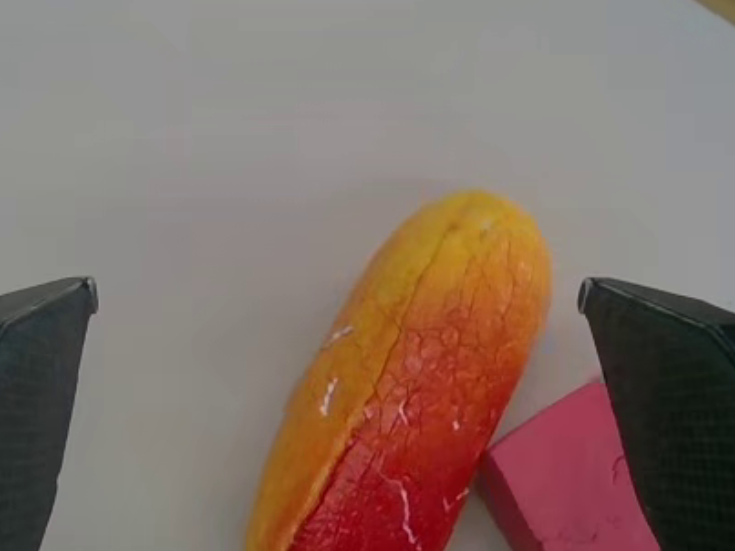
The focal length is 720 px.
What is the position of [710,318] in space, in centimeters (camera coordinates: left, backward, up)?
(-3.6, -8.0, -0.5)

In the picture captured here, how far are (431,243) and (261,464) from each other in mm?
69

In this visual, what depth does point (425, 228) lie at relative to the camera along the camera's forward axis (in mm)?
180

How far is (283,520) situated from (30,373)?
84mm

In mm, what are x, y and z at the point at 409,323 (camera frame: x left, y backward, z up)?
(-9, -162, -11)

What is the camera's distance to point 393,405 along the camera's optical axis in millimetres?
153

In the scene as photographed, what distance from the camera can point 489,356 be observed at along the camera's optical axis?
0.166 metres

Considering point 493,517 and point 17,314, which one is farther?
point 493,517

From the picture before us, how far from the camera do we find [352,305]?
6.89 inches

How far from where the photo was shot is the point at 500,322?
0.169 m

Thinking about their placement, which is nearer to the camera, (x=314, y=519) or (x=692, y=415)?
(x=692, y=415)

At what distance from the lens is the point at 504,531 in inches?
7.09

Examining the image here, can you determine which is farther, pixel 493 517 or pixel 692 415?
pixel 493 517

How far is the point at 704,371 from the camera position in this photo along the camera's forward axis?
0.076m

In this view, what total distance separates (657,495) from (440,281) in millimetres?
87

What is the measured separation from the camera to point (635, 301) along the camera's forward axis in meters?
0.092

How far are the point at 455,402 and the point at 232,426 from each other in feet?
0.190

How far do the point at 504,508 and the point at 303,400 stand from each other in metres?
0.055

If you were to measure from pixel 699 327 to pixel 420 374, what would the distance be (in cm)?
8.3

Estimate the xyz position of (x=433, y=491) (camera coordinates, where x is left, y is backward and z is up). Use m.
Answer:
(-0.014, -0.154, -0.045)

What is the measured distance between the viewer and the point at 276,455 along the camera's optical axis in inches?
6.31
